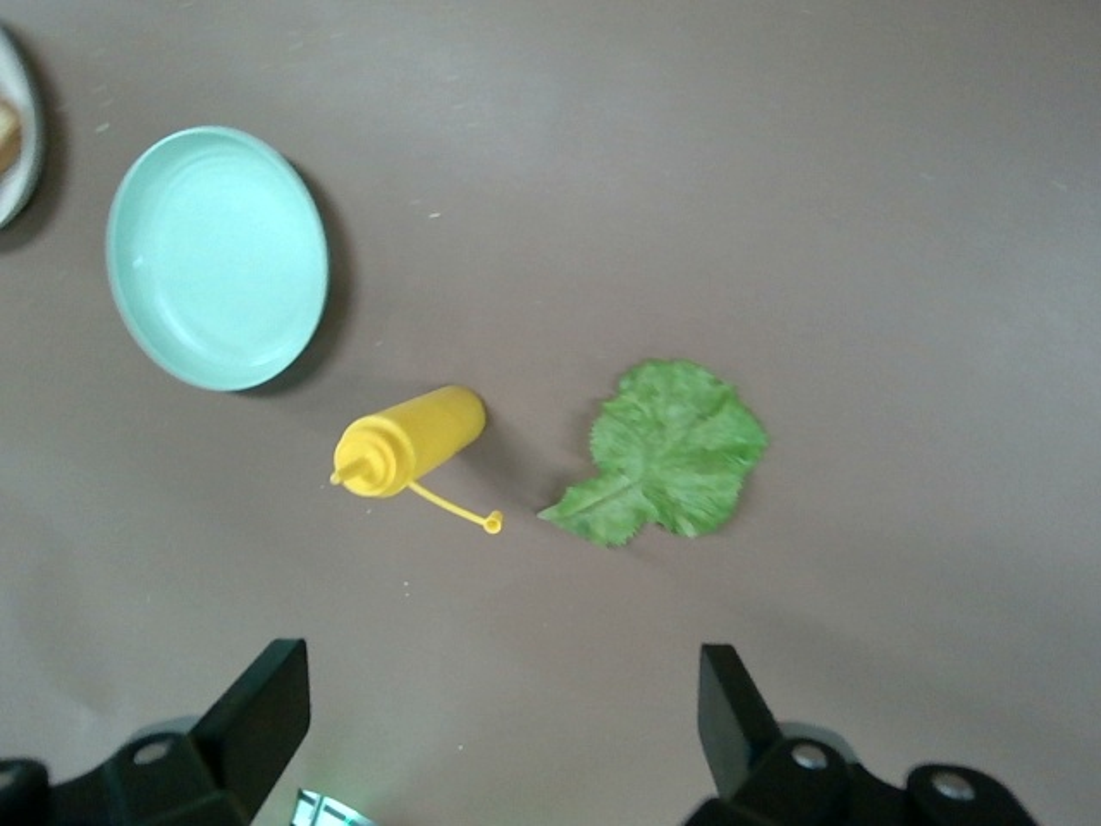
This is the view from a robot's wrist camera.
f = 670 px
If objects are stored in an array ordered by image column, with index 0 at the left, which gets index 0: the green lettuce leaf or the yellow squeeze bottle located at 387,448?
The yellow squeeze bottle.
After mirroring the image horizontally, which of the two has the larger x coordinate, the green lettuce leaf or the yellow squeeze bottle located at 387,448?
The yellow squeeze bottle.
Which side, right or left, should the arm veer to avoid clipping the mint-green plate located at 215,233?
Right.
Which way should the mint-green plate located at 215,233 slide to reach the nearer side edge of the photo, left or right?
Left.
